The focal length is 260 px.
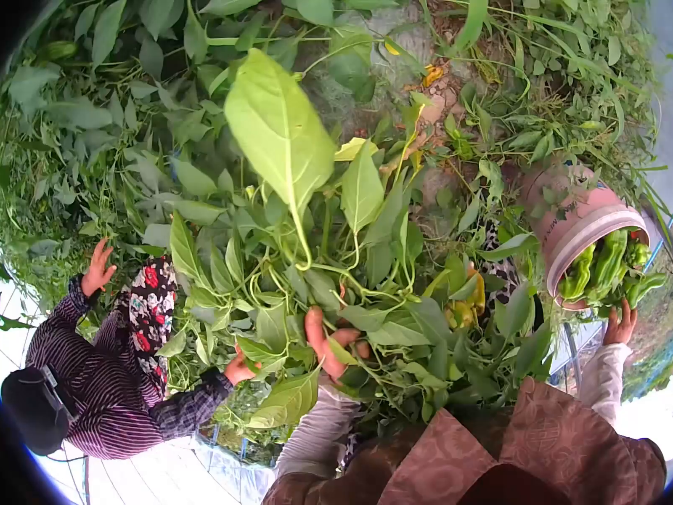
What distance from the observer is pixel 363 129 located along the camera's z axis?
59.2cm

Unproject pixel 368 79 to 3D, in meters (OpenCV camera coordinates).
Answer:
(0.061, -0.368, 0.459)

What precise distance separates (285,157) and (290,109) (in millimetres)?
34

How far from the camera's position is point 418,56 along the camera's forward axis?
1.401 feet

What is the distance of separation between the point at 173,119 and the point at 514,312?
0.559 meters

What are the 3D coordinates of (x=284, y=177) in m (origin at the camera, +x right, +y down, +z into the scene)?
(-0.034, -0.048, 0.160)

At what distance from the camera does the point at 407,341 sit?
0.791 feet

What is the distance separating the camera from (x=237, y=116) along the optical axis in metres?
0.142

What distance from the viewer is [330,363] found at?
0.296m

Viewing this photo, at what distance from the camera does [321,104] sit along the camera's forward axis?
1.705ft

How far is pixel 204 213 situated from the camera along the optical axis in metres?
0.301

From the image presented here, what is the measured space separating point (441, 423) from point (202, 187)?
316 millimetres

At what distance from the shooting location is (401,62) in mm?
437

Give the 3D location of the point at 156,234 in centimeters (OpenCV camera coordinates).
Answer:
(-28.1, -2.2, 32.9)

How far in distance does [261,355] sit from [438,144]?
0.582 metres

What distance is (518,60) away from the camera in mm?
263

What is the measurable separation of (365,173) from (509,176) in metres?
0.643

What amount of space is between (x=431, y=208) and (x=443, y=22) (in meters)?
0.542
